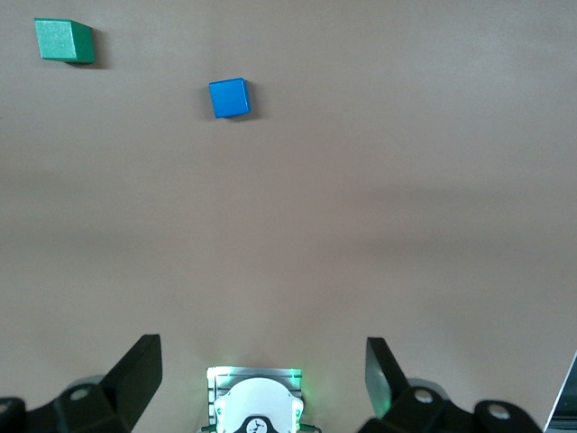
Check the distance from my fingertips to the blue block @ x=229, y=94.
Approximately 41.5 centimetres.
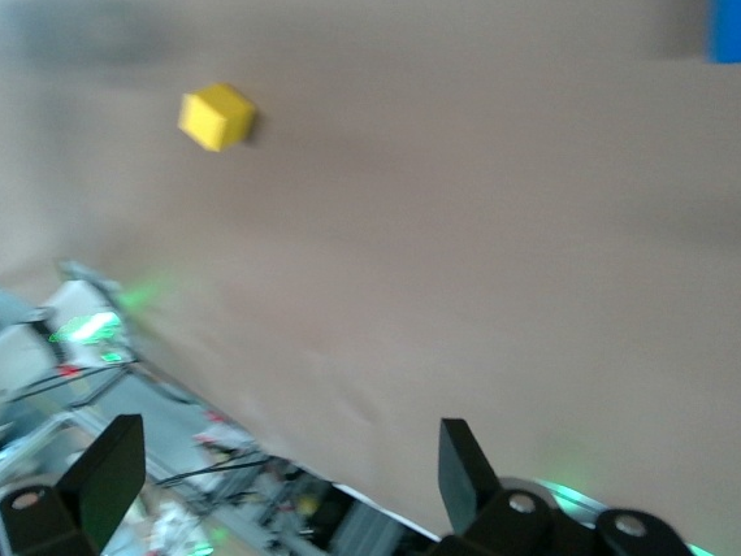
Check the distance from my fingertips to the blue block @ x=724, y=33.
Approximately 31.0 centimetres.
